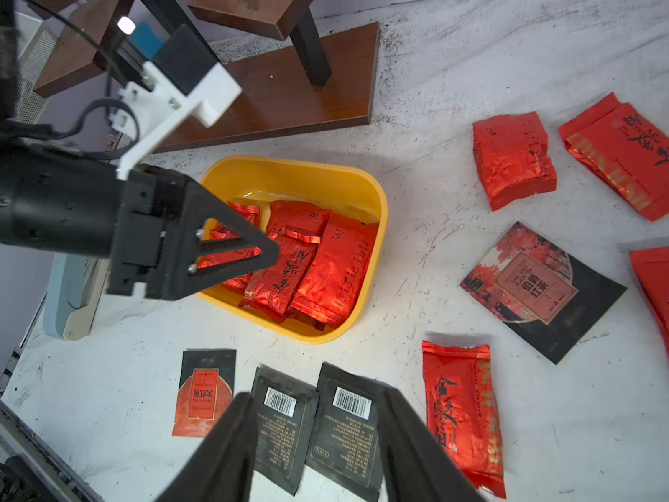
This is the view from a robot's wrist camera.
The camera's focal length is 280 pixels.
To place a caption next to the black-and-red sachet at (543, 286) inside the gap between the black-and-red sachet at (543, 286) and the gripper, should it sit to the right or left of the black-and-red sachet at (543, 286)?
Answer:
Left.
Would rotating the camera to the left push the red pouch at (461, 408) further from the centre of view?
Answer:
Yes.
